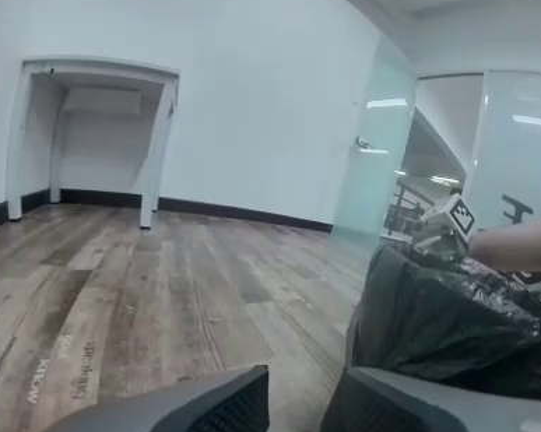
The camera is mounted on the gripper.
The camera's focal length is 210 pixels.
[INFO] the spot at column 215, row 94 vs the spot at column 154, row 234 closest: the spot at column 154, row 234
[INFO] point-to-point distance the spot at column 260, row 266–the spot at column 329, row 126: 5.9 ft
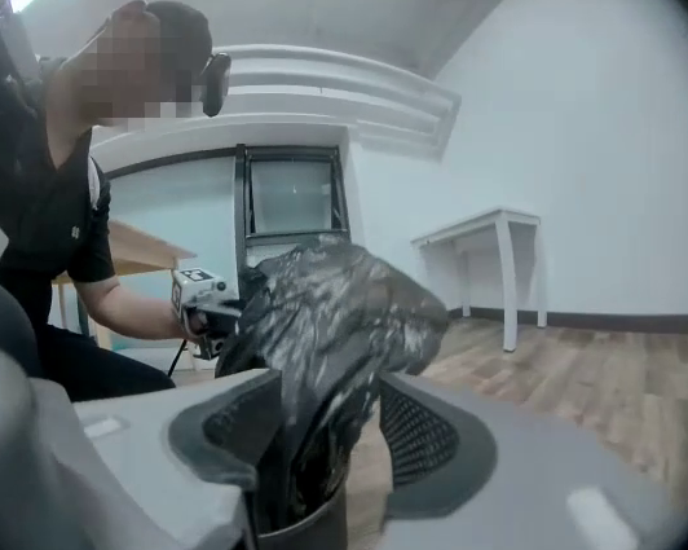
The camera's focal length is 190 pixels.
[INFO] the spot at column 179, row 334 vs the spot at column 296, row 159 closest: the spot at column 179, row 334
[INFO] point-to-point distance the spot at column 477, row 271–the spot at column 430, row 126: 5.6 ft
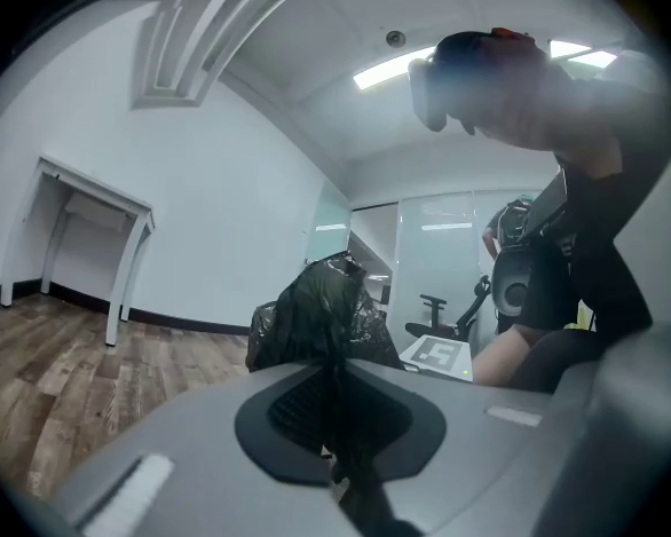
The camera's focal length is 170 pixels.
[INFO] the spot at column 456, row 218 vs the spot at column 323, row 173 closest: the spot at column 456, row 218
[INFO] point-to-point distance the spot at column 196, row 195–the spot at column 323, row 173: 6.7 ft
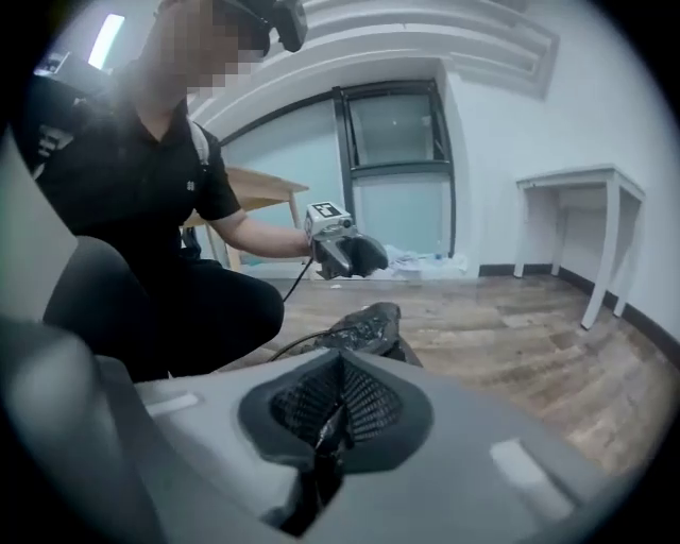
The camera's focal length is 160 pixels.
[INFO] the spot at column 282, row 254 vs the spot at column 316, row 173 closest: the spot at column 282, row 254
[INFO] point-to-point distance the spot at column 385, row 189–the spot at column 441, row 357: 4.5 ft
